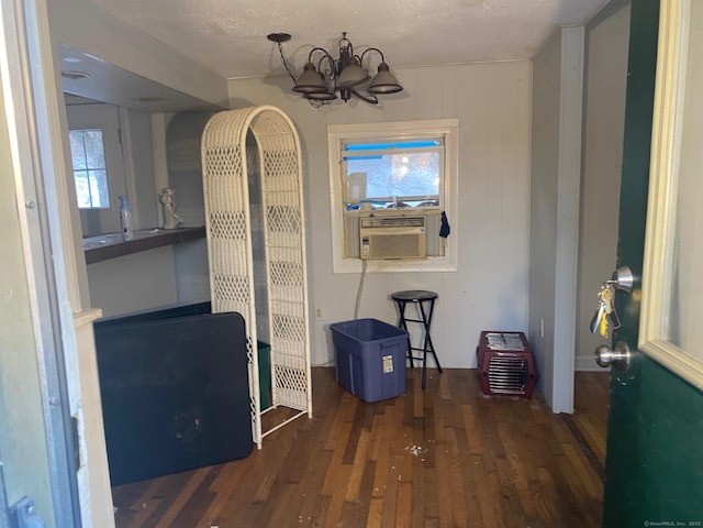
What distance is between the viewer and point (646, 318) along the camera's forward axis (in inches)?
41.8

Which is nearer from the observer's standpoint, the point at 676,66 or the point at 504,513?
the point at 676,66

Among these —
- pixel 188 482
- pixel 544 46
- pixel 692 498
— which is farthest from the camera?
pixel 544 46

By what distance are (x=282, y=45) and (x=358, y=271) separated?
167 centimetres

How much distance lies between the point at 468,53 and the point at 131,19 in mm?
1996

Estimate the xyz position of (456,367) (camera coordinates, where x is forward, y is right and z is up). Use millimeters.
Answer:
(3781, 811, -802)

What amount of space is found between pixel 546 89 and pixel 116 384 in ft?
9.60

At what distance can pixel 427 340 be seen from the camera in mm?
3691

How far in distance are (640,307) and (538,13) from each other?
1957mm

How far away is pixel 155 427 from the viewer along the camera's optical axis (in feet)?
7.84

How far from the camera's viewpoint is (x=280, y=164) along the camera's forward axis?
117 inches

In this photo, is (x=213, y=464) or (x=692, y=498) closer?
(x=692, y=498)

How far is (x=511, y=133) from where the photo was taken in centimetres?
345

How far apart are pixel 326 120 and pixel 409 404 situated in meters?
2.08

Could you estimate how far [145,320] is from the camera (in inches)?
99.3

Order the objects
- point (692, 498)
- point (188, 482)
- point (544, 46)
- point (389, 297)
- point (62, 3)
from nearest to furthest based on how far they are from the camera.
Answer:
point (692, 498) < point (62, 3) < point (188, 482) < point (544, 46) < point (389, 297)

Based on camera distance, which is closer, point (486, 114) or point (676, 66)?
point (676, 66)

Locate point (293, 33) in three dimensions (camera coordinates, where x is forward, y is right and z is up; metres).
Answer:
(2.62, -0.31, 1.23)

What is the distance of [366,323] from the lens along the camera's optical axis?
3.64 metres

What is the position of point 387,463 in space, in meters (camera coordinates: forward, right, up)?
(2.52, 0.18, -1.03)

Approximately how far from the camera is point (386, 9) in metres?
2.32

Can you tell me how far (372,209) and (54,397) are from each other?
3.18m

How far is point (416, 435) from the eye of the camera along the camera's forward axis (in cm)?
279
